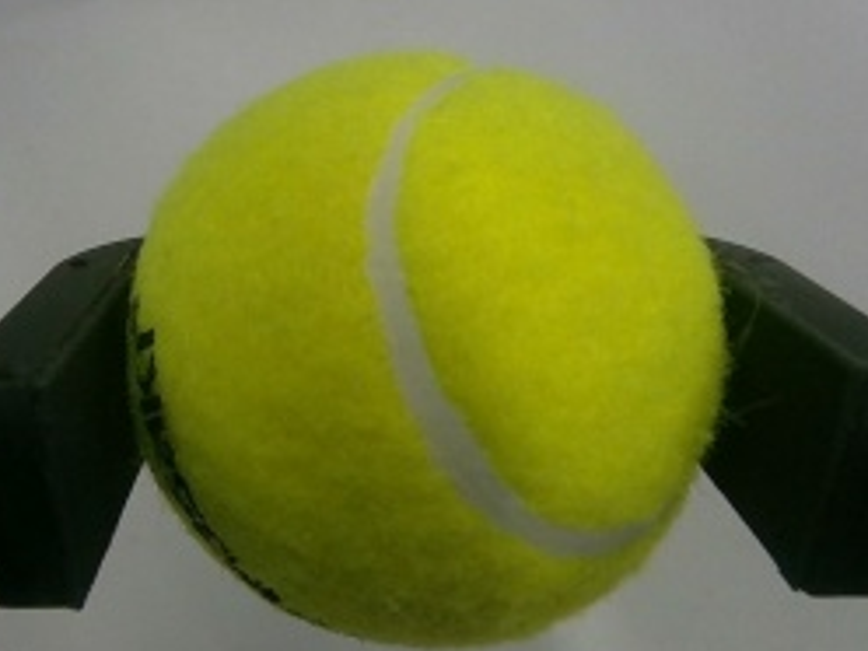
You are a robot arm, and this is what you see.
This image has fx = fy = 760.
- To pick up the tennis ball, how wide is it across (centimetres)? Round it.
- 6 cm
